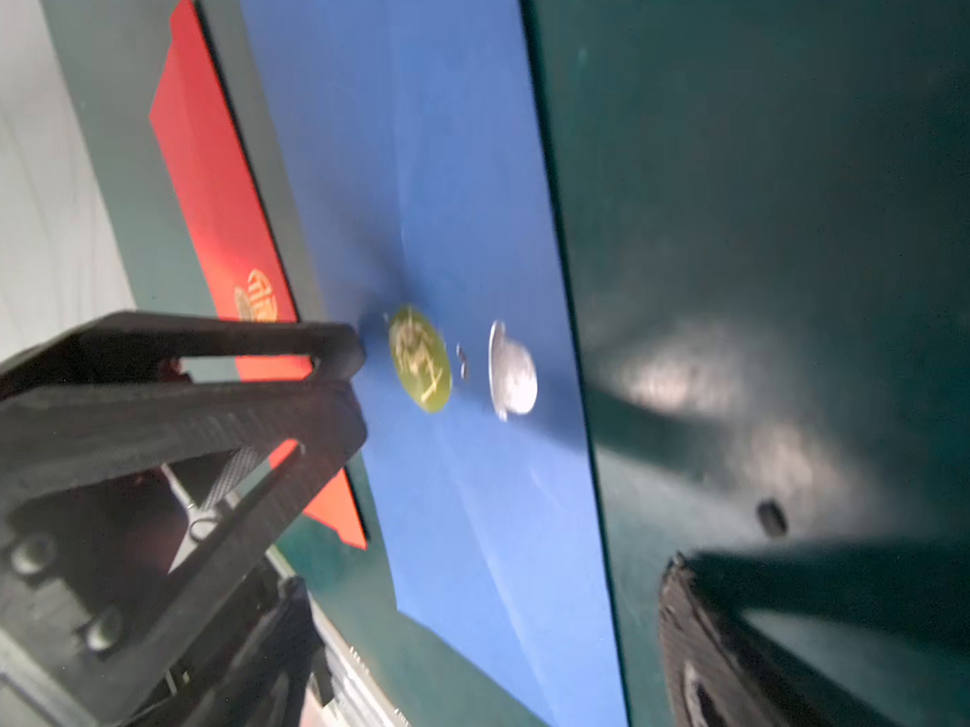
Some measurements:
Q: How far do the fingertips need to slide left or right to match up with the blue envelope @ (385, 23)? Roughly is fine.
A: 22 mm left
Q: If the hand keeps moving straight where it points, how far until the fingertips are level with the red envelope @ (188, 115)? Roughly is fine.
A: 168 mm
Q: How far forward, along the gripper's axis, is the blue envelope @ (385, 23) from the tips of the jaws? Roughly is fine.
A: 62 mm
